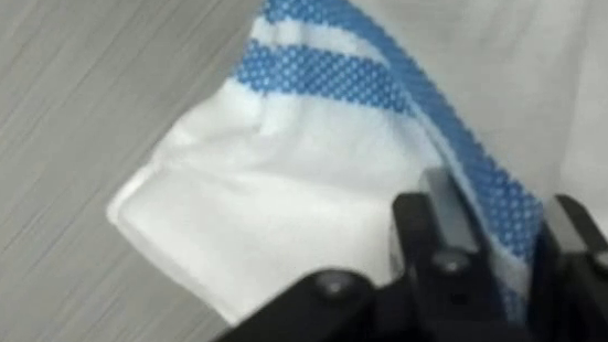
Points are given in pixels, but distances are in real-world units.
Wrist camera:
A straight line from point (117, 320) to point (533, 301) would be 8.9 in long.
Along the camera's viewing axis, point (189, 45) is 10.9 in out.
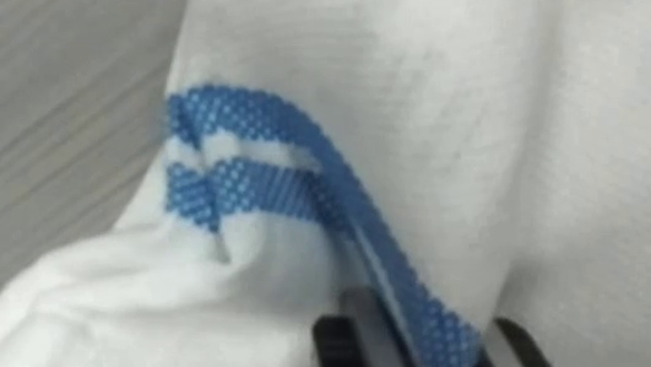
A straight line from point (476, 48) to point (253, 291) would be 2.3 in long.
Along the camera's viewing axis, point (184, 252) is 6.7 in out.
